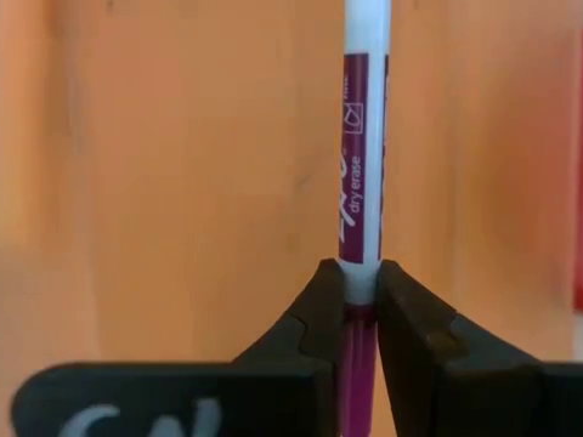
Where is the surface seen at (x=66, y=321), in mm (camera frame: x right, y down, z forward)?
(-100, 46, 182)

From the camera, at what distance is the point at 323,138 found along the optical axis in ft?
0.58

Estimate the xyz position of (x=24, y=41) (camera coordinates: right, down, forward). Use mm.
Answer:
(-109, -73, 169)

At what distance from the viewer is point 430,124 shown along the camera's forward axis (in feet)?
0.58

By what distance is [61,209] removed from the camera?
0.579 ft

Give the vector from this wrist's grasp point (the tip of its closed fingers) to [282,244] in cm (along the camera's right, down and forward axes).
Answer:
(-2.1, -0.6, 7.3)

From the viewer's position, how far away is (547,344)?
0.18m

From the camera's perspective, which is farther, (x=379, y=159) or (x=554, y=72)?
(x=554, y=72)

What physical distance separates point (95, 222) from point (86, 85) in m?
0.06

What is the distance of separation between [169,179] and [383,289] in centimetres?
12.2

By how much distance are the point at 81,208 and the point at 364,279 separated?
0.450 feet

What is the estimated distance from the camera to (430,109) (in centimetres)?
17.7

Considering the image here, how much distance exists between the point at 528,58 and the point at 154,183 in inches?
6.89

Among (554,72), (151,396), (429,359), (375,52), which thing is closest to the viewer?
(151,396)

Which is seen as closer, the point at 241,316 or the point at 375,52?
the point at 375,52

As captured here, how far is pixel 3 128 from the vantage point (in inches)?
6.78

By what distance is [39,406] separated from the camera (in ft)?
0.12

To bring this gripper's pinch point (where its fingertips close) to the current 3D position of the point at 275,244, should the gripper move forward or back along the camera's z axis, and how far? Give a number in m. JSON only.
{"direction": "forward", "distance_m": 0.073}

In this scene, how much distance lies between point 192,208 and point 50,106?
72mm

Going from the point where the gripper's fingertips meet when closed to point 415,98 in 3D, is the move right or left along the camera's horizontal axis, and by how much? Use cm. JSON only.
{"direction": "right", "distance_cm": 3.9}

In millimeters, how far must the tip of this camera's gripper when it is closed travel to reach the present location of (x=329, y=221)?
75

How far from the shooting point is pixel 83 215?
6.98 inches

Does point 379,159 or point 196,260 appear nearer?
point 379,159

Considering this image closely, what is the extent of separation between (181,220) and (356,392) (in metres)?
0.11

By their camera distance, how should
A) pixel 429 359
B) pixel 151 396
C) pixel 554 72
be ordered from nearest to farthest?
pixel 151 396 < pixel 429 359 < pixel 554 72

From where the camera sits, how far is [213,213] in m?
0.18

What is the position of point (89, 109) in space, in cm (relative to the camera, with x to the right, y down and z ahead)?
(-8.5, -4.6, 17.2)
